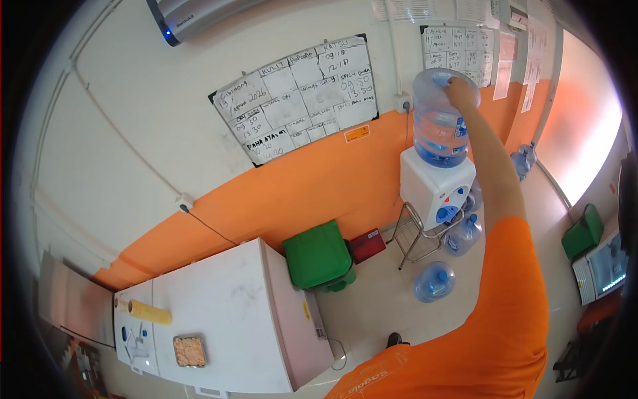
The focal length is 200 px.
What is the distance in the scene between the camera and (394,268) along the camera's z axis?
4.964ft

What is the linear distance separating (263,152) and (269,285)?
62.4cm

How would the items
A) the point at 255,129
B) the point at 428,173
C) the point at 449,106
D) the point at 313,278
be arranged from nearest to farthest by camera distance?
1. the point at 449,106
2. the point at 255,129
3. the point at 428,173
4. the point at 313,278

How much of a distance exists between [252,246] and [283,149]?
1.766 feet

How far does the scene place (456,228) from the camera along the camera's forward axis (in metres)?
1.231

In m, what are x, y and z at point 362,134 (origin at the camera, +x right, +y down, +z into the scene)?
(0.187, -0.319, 0.899)

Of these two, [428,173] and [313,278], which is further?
[313,278]

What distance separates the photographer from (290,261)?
1.304m

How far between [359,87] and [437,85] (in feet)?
1.005

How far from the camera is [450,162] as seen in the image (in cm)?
70.9

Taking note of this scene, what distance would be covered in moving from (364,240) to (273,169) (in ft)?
3.471

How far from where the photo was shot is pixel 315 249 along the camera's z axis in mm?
1286

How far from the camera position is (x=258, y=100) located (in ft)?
2.075

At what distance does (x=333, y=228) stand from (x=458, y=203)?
79.5cm

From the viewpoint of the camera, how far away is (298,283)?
4.093 feet

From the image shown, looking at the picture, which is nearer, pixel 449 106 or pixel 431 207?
pixel 449 106

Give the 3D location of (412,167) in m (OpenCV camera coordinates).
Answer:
(0.422, -0.167, 0.877)

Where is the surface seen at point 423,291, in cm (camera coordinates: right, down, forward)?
(67.3, 59.0, 114.7)

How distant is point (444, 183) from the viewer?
0.760 metres

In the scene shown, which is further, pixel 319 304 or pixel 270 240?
pixel 319 304

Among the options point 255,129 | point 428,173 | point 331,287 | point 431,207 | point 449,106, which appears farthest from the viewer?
point 331,287

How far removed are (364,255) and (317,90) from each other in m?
1.337

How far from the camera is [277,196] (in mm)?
1042
